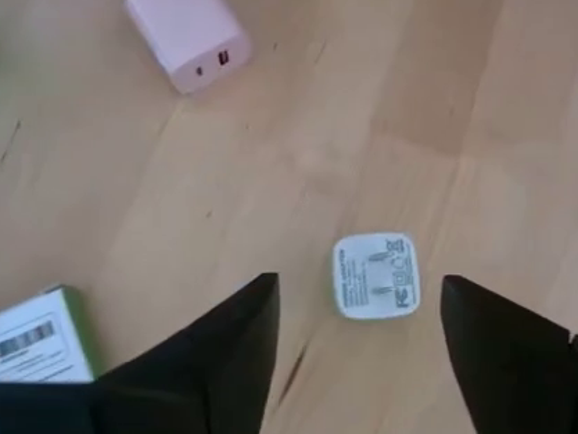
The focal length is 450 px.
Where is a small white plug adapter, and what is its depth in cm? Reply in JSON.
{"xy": [376, 275], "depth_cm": 17.2}
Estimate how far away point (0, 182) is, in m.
0.206
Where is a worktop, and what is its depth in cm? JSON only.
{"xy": [526, 101], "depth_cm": 23.3}
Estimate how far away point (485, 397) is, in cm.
8.0
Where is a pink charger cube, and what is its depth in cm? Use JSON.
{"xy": [190, 27], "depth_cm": 20.2}
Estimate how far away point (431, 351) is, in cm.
20.3
